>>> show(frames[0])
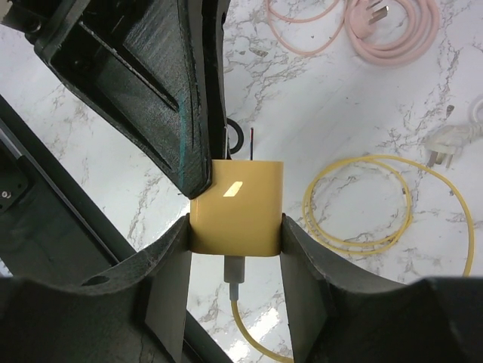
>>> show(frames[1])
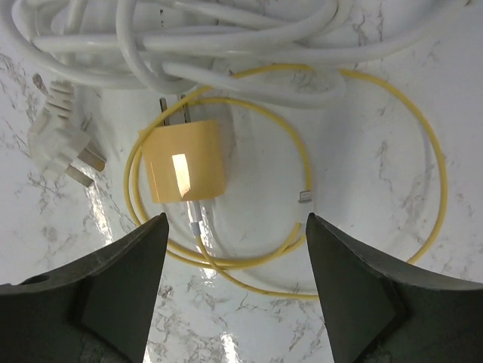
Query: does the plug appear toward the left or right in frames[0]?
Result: right
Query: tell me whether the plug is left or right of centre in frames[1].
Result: left
